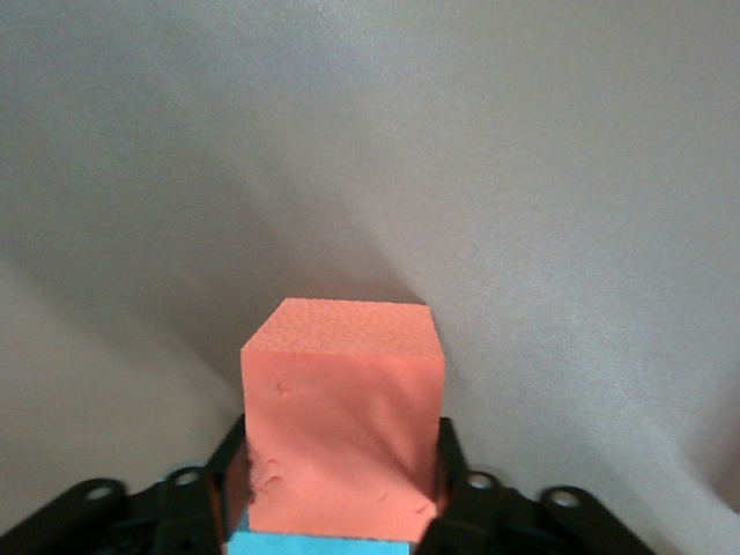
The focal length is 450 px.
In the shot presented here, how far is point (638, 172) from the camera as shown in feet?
0.558

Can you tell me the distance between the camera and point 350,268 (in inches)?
7.15

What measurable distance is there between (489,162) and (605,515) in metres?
0.122

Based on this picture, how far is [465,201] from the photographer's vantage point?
0.573 feet

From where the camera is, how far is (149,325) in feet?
0.622

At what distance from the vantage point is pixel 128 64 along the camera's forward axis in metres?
0.169

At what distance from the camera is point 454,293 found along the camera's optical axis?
18.2 centimetres

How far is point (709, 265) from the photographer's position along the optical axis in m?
0.176

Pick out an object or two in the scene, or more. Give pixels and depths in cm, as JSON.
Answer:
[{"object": "orange cube", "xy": [342, 428], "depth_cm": 12.9}]

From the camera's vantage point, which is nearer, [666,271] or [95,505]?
[95,505]

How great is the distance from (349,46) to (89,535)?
6.53 inches

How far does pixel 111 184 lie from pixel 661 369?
0.238 meters

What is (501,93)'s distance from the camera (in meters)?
0.166

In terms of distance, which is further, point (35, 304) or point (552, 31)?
point (35, 304)

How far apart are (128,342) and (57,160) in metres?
0.079

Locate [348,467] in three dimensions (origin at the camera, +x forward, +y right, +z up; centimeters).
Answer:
(13.2, -0.7, -5.5)

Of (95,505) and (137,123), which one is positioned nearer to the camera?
(95,505)

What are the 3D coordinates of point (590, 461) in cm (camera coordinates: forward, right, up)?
(19.6, 9.5, -7.9)
